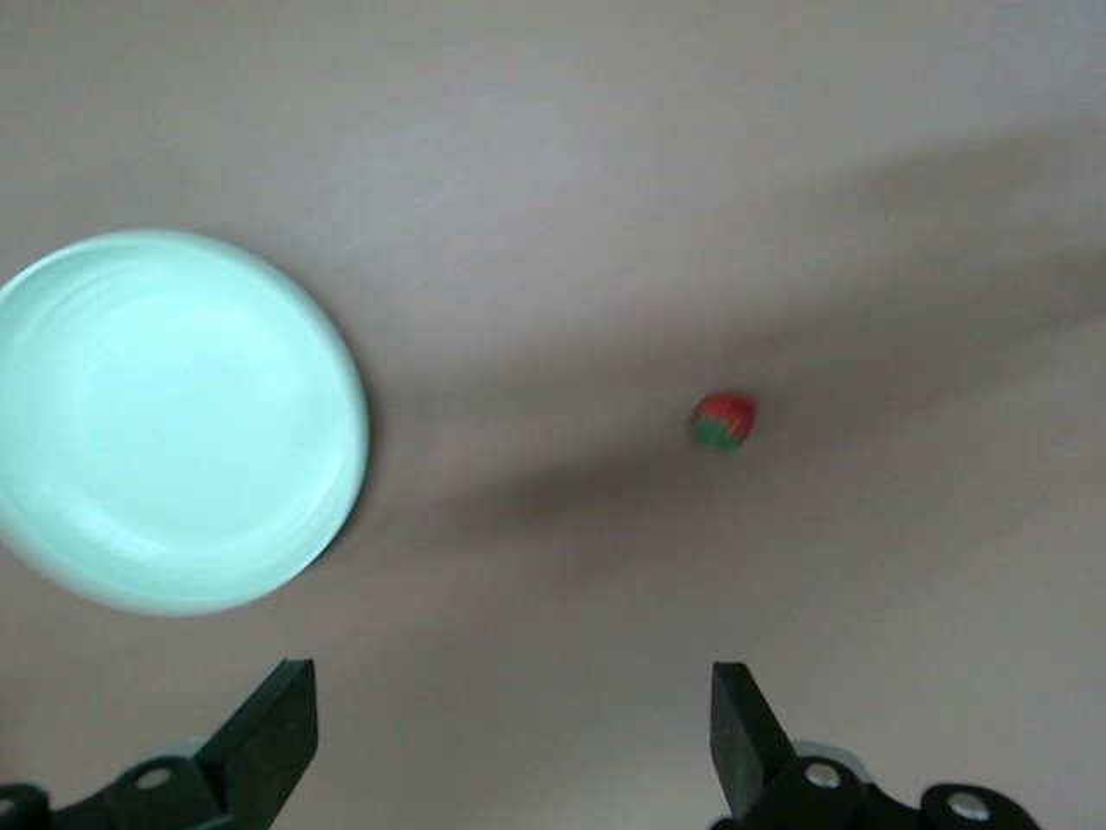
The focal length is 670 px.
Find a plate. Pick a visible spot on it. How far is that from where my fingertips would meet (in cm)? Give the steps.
Where the fingertips would meet: at (516, 675), depth ≈ 16.4 cm
Plate: at (173, 424), depth ≈ 36.1 cm
Forward = object depth - fingertip depth = 36.1 - 16.4 = 19.7 cm
Right of the fingertips ≈ -19.9 cm
Down from the fingertips ≈ -6.1 cm
Straight-line distance = sqrt(forward^2 + right^2 + down^2) = sqrt(19.7^2 + (-19.9)^2 + (-6.1)^2) = 28.7 cm
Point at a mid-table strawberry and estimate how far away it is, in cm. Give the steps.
Location: (721, 421)
Edges: (693, 412), (752, 427)
Span in the image = sqrt((752 - 693)^2 + (427 - 412)^2) = 61 px
Physical span ≈ 3.3 cm
Distance = focal length * physical span / span in the image = 670 * 3.3 / 61 = 36.2 cm
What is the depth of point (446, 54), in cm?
33.6
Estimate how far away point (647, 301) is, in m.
0.370
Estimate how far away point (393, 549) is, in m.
0.390
